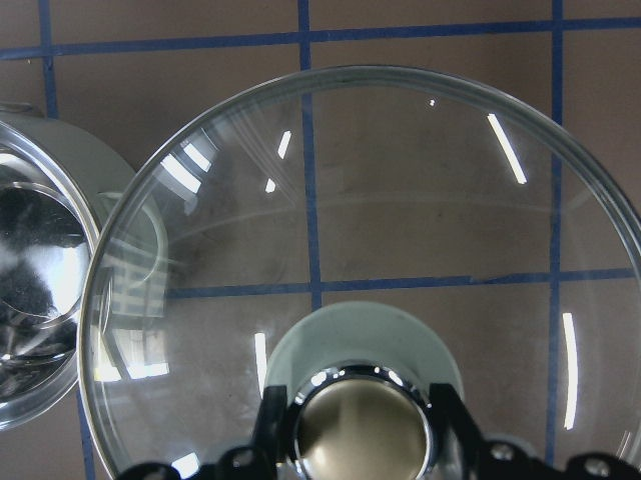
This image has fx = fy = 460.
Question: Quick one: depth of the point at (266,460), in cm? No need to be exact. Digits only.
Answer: 11

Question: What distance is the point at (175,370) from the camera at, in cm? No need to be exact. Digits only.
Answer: 23

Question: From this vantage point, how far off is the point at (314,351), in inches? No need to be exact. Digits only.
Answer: 6

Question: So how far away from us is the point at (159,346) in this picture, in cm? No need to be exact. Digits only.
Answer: 23

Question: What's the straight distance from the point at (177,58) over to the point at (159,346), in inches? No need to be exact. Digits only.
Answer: 12

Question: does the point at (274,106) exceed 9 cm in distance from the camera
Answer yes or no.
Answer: Yes.

